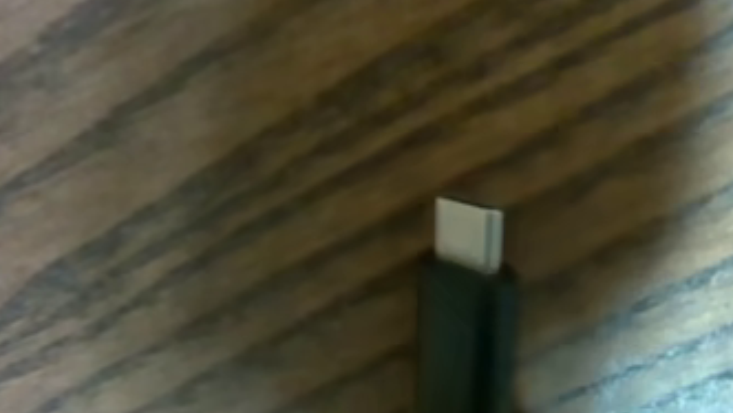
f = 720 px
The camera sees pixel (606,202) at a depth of 78 mm.
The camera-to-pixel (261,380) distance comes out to 93 mm.
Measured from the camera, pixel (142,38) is 82 mm away.
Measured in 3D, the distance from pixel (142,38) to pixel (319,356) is 42 mm.
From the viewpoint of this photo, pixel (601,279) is 81 mm away.
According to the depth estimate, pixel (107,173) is 88 mm from the camera.
